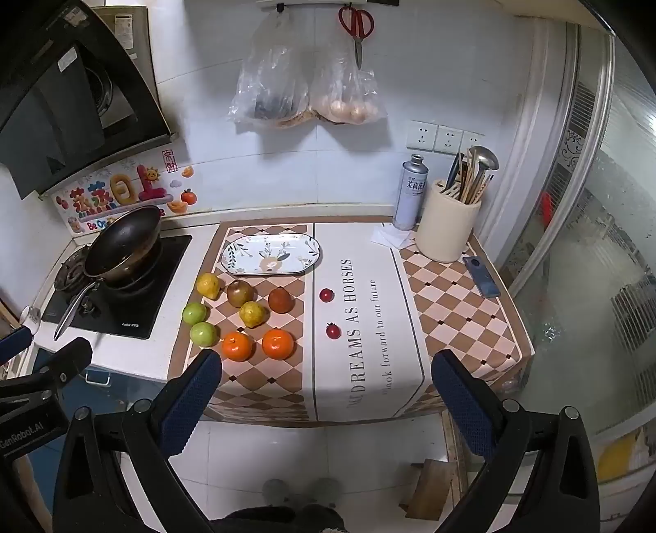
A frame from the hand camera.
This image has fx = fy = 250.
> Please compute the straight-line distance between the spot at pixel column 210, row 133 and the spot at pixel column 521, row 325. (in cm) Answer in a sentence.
The segment joining the spot at pixel column 210, row 133 and the spot at pixel column 521, row 325 has a length of 102.1 centimeters.
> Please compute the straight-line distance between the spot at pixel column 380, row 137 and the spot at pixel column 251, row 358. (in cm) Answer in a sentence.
The segment joining the spot at pixel column 380, row 137 and the spot at pixel column 251, row 358 has a length of 66.4 centimeters.
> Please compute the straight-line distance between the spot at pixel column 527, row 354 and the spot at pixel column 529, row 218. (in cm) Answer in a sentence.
The segment joining the spot at pixel column 527, row 354 and the spot at pixel column 529, row 218 has a length of 44.0 centimeters.
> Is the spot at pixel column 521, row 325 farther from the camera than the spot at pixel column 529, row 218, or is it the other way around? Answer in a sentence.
Out of the spot at pixel column 521, row 325 and the spot at pixel column 529, row 218, the one further from the camera is the spot at pixel column 529, row 218.
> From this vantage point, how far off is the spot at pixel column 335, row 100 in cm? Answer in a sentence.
The depth at the spot at pixel column 335, row 100 is 46.9 centimeters.
